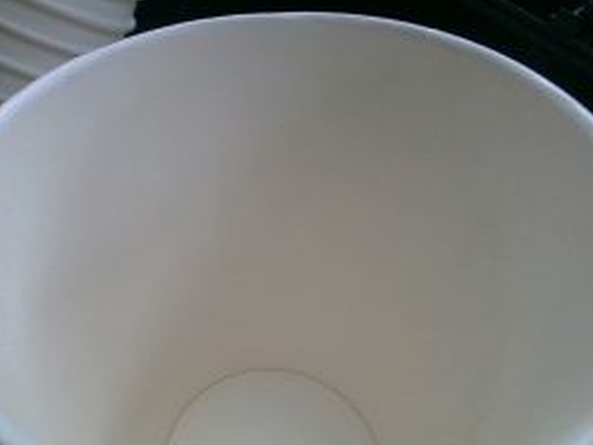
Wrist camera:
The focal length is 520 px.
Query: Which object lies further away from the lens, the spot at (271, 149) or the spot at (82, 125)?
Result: spot at (271, 149)
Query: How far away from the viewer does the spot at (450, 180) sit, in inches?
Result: 4.0
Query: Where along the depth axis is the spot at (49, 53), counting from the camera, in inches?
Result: 7.7
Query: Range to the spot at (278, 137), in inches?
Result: 4.3
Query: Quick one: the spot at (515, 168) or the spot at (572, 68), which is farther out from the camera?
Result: spot at (572, 68)
